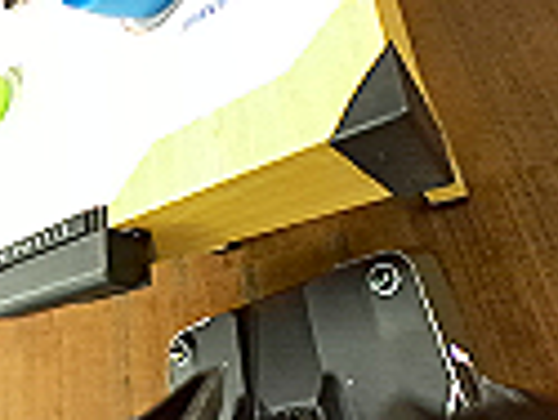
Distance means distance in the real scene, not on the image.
distance between pixel 319,118 and pixel 488,359 ... 806 mm
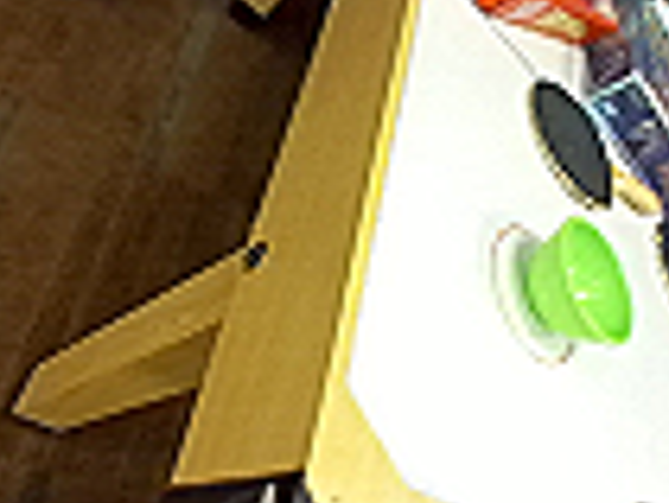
distance between pixel 602,404 and pixel 86,276 ... 877 mm
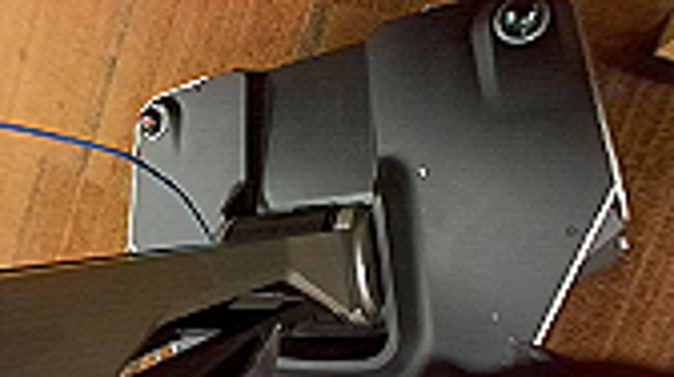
distance between pixel 415,266 and pixel 42,122 ... 1265 mm
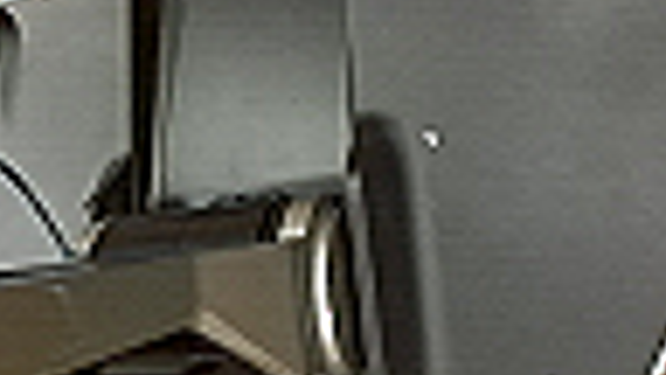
distance between pixel 627,225 and pixel 579,343 ... 75 mm
